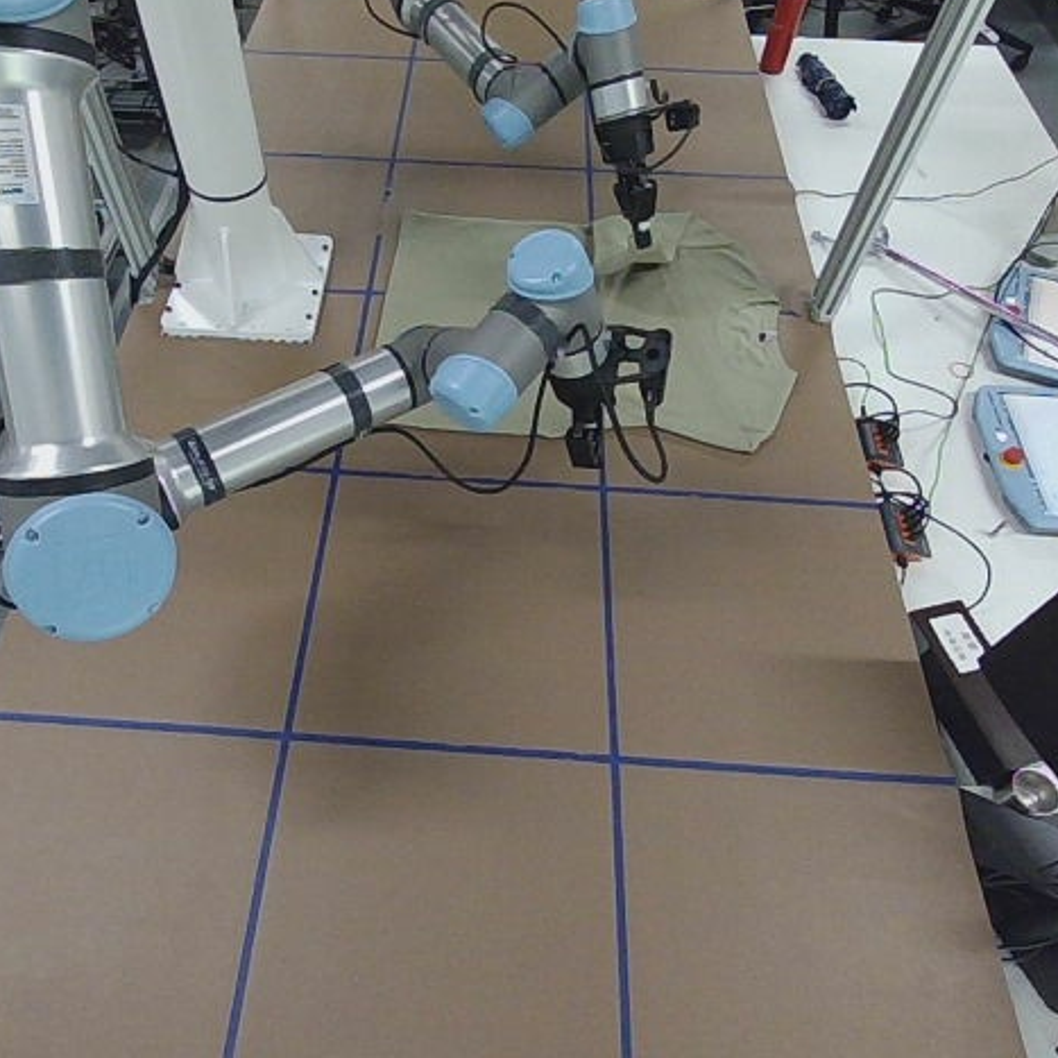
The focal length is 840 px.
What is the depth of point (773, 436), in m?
1.297
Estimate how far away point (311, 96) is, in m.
1.858
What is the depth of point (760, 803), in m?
0.979
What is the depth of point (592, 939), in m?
0.895
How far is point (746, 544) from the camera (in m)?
1.184
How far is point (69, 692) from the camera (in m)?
1.053
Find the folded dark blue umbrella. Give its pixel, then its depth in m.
(834, 98), 1.967 m
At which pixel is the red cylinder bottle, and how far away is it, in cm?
(789, 7), 197.9 cm
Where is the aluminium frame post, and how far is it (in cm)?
(823, 293), 138.3 cm
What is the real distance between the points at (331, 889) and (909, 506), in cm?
99.9
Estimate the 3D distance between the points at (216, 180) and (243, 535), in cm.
52.8
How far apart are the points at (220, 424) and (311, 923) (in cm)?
54.6
